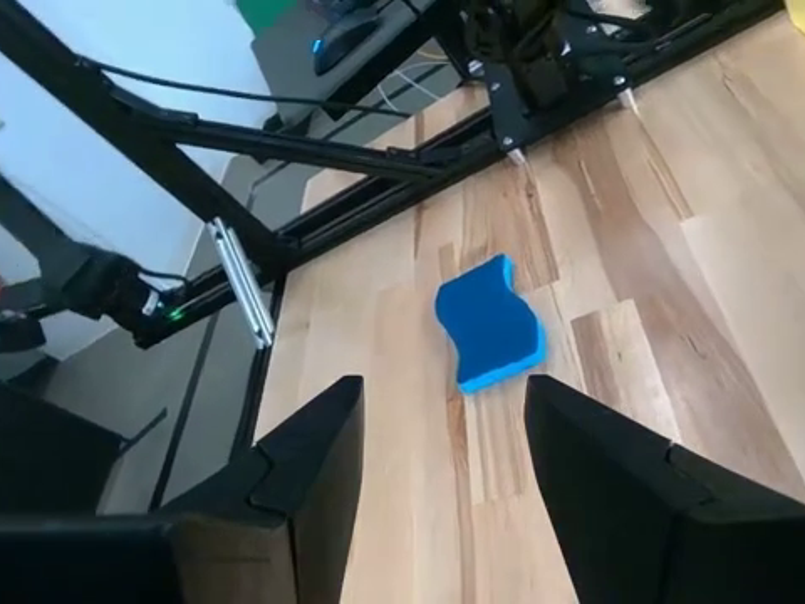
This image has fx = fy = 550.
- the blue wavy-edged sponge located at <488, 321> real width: 6.3 centimetres
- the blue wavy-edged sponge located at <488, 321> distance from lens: 41.2 centimetres
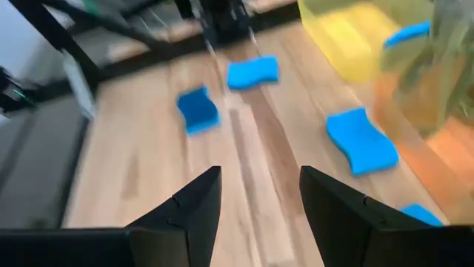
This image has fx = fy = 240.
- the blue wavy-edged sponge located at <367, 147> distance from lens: 34.5 centimetres
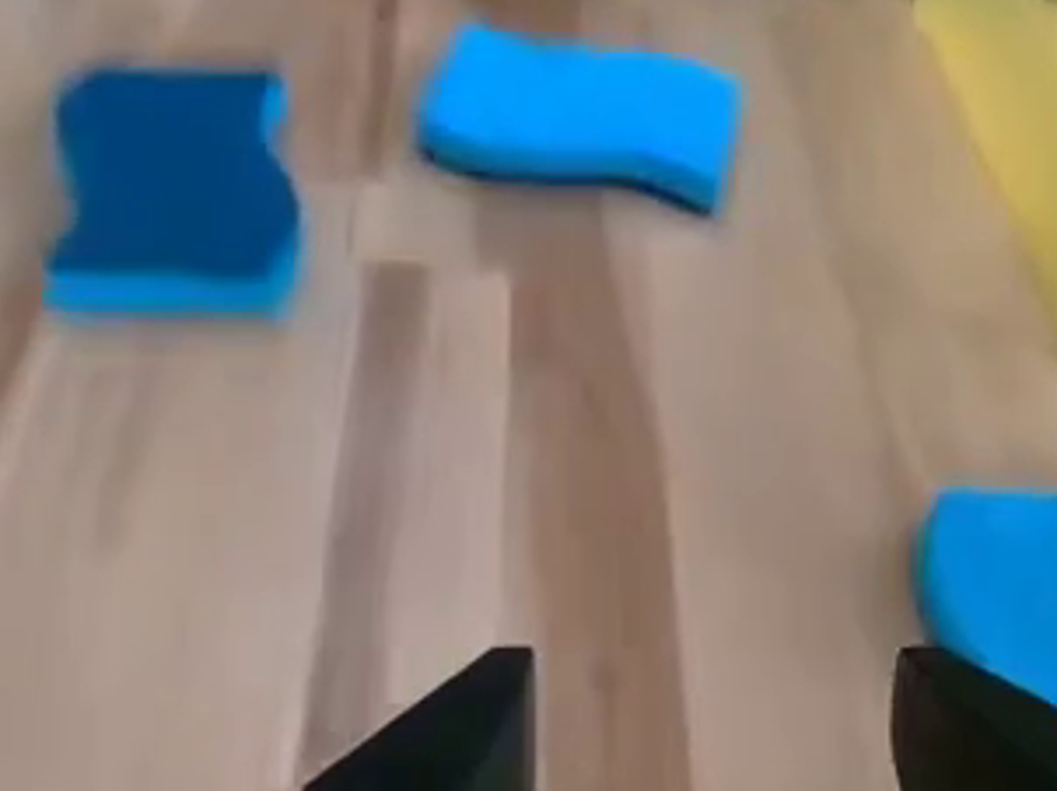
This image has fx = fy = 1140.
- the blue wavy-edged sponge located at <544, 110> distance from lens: 39.2 centimetres
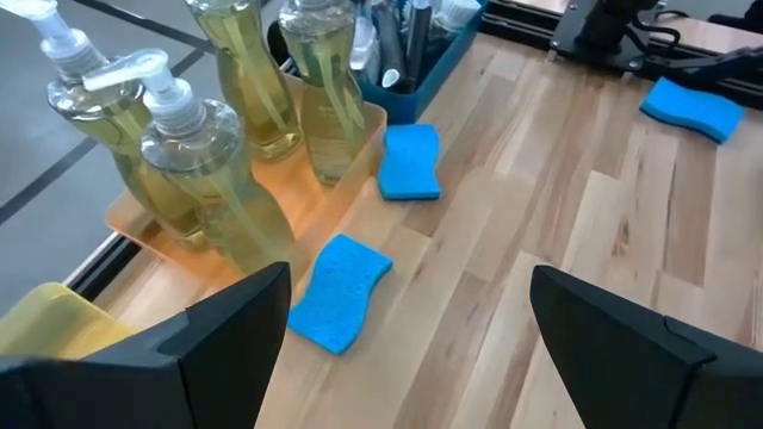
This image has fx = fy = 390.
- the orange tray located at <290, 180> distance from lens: 46.6 centimetres
